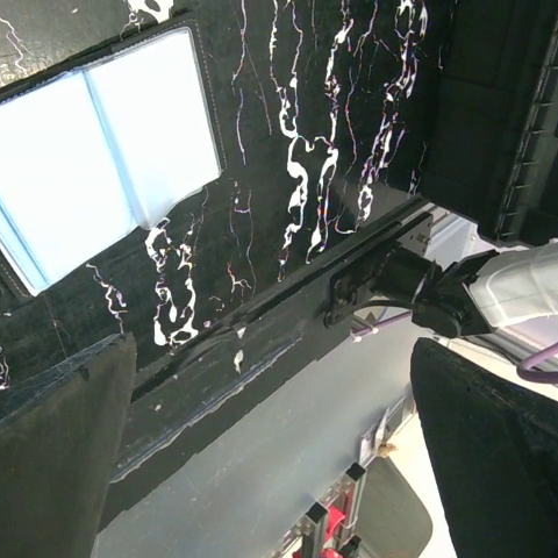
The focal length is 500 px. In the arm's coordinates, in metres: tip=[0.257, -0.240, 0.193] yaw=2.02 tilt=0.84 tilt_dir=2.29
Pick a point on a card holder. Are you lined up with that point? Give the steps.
Card holder: pixel (63, 162)
Going straight down, the gripper lands at: (18, 170)
Offset right in the picture ≈ 0.022 m
Offset up in the picture ≈ -0.003 m
Picture right, in the arm's axes = (cos(yaw), sin(yaw)) = (cos(2.02), sin(2.02)) = (-0.434, 0.901)
Picture up, in the arm's axes = (-sin(yaw), cos(yaw)) = (-0.901, -0.434)
Move = offset right × picture right + offset up × picture up = 0.022 × (-0.434, 0.901) + (-0.003) × (-0.901, -0.434) = (-0.007, 0.021) m
Target = tip + move = (0.257, -0.240) + (-0.007, 0.021) = (0.250, -0.219) m
Length of the move = √((-0.007)² + 0.021²) = 0.022 m
Lined up (within 0.02 m)? 0.022 ≥ 0.02, so no
